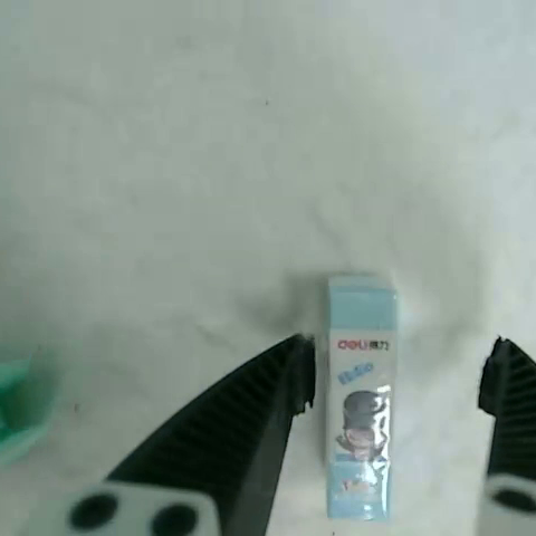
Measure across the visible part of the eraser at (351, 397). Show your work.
Real span ≈ 1.7 cm
Endpoints: (327, 397), (391, 398)
Span in the image = sqrt((391 - 327)^2 + (398 - 397)^2) = 64 px
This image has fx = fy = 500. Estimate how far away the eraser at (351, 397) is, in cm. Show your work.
Depth = focal length * real span / span in the image = 500 * 1.7 / 64 = 13.3 cm
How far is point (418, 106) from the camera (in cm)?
13.2
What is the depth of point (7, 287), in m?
0.140
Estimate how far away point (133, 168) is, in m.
0.135
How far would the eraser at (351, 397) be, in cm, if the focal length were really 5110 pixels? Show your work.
Depth = focal length * real span / span in the image = 5110 * 1.7 / 64 = 135.7 cm
